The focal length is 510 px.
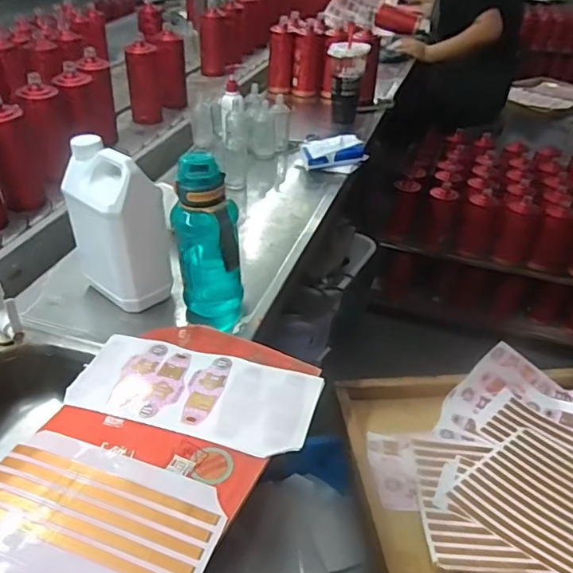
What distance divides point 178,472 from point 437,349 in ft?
5.466

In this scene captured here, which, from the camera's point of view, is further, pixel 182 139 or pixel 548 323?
pixel 548 323

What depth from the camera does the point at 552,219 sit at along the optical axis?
1.692 meters

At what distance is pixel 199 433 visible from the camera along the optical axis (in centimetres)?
60.5

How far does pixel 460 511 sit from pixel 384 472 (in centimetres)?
12.8

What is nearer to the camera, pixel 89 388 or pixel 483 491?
pixel 89 388

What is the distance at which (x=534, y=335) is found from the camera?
1.893 m

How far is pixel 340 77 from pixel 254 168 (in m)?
0.417

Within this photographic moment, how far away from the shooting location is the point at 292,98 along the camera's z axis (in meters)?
1.954

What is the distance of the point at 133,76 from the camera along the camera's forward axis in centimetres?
153.4

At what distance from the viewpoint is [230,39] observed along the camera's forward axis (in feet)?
7.153

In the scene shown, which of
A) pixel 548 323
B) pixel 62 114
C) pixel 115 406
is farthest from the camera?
pixel 548 323

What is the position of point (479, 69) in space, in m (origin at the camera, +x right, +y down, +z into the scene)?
(0.805, -0.890, 2.519)

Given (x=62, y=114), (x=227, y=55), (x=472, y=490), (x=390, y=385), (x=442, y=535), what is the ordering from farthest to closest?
(x=227, y=55), (x=62, y=114), (x=390, y=385), (x=472, y=490), (x=442, y=535)

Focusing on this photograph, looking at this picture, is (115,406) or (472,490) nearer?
(115,406)

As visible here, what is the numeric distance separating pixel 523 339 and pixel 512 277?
25.5 centimetres

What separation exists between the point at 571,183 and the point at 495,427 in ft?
3.894

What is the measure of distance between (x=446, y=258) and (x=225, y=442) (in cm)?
141.3

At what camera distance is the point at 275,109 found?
1416 mm

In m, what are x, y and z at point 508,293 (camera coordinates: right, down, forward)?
(0.740, 0.046, 1.848)

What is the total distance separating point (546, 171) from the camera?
1944mm

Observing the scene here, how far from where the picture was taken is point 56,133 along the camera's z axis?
1.204 metres

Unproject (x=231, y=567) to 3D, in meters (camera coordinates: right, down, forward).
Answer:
(-0.108, 0.552, 0.918)
